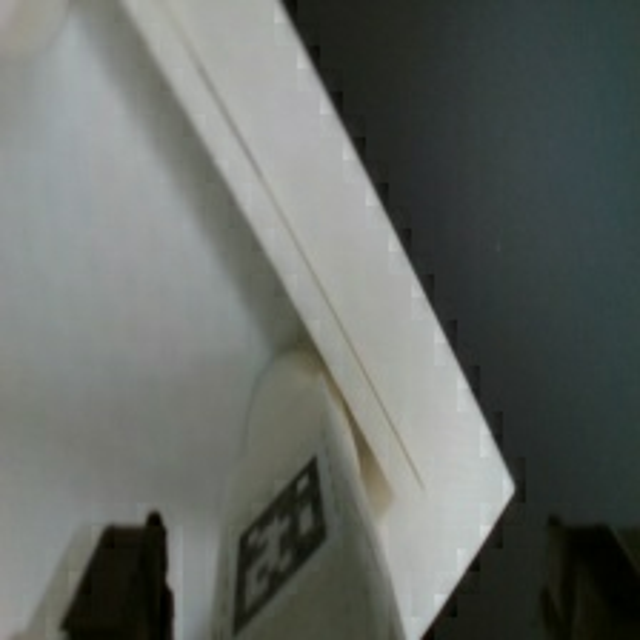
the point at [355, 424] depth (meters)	0.129
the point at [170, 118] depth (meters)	0.134
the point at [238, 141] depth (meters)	0.112
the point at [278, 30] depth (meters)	0.110
